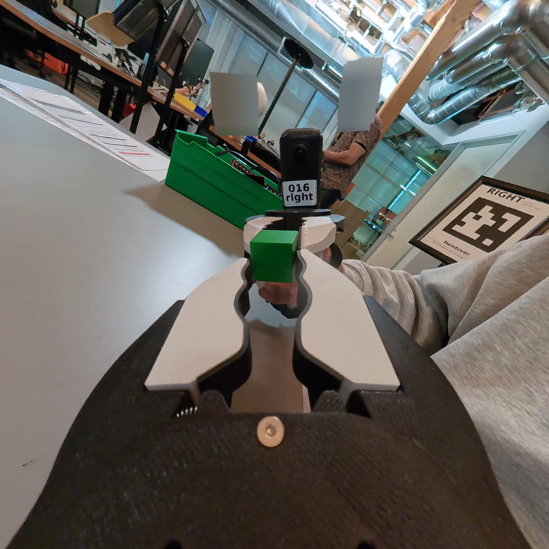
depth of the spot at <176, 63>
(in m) 1.19 metres
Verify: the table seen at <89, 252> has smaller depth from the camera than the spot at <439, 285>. yes
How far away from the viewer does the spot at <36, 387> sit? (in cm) 12 centimetres
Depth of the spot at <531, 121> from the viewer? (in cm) 232 centimetres
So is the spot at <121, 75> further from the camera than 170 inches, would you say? no
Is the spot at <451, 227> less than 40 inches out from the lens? yes
